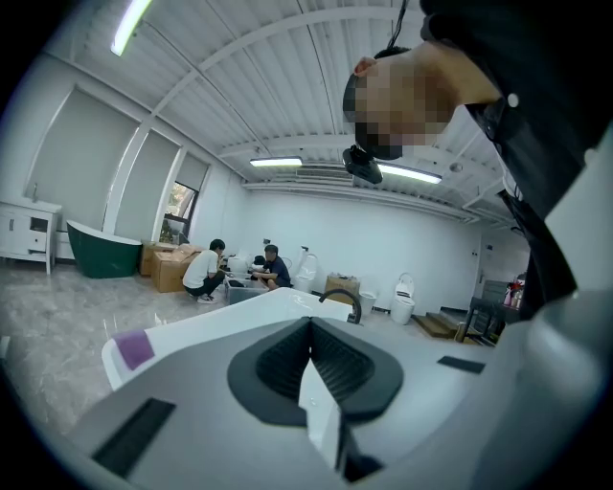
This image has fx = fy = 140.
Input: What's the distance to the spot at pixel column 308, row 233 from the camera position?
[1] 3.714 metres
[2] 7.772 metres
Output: 1
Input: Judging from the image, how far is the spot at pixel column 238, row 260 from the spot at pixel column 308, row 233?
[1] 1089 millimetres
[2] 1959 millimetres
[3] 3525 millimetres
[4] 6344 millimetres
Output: 2
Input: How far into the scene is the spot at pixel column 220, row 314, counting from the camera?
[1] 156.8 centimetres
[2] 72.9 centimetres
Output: 2
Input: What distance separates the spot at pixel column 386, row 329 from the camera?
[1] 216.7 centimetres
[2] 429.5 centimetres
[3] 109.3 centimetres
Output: 1
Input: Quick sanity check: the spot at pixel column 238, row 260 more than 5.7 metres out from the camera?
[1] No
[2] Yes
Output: 1
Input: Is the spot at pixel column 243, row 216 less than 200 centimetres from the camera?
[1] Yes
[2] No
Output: 2
